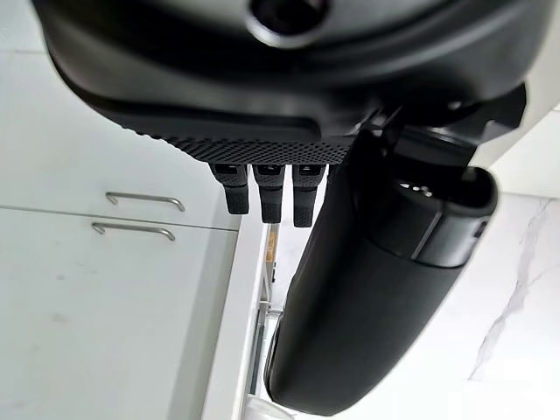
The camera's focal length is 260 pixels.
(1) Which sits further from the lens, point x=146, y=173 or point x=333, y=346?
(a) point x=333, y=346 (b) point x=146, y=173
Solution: (b) point x=146, y=173
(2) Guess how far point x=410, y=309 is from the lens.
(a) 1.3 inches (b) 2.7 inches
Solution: (b) 2.7 inches
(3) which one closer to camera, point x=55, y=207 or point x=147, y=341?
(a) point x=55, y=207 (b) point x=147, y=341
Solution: (b) point x=147, y=341
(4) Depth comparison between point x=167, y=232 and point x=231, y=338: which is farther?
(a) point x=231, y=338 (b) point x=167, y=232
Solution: (b) point x=167, y=232
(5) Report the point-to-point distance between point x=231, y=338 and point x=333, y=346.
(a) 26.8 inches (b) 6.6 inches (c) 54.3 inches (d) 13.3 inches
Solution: (d) 13.3 inches
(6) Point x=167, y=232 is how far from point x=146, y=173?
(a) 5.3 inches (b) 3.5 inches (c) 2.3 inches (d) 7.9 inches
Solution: (a) 5.3 inches
